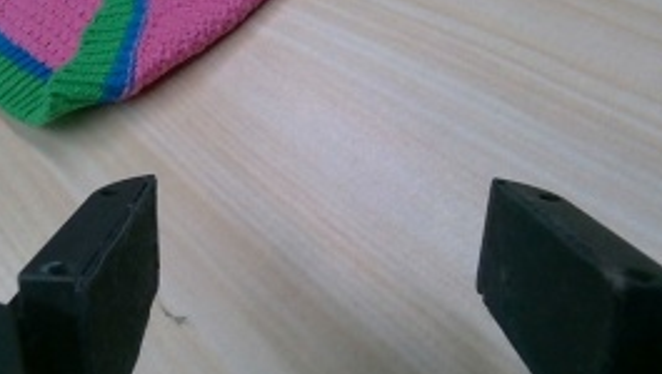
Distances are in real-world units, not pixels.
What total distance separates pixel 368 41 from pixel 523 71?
0.046 meters

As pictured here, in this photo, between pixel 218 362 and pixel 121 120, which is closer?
pixel 218 362

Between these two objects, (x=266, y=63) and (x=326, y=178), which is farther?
(x=266, y=63)

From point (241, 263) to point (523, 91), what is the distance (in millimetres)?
90

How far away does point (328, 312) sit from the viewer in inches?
5.27

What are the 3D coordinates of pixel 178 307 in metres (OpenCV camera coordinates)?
(-0.040, 0.032, 0.140)

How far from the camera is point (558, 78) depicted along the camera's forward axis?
15.5 cm

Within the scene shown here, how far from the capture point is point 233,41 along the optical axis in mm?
182

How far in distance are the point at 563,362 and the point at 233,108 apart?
0.393ft

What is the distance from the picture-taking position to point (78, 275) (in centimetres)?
6.4

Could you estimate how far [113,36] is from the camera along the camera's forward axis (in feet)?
0.584

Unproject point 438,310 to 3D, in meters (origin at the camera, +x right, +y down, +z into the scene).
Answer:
(0.024, 0.029, 0.130)

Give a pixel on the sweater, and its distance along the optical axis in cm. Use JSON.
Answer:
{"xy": [63, 11], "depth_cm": 20.1}

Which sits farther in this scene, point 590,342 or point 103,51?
point 103,51

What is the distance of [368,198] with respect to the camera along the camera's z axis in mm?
147

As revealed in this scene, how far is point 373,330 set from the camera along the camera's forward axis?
0.428 feet

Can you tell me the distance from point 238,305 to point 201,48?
87mm

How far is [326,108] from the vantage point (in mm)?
163
